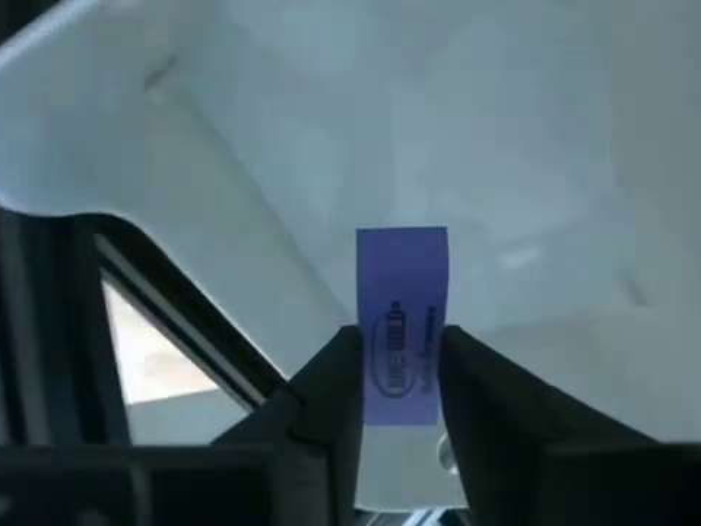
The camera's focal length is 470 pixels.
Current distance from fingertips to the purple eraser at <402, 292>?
18 mm.
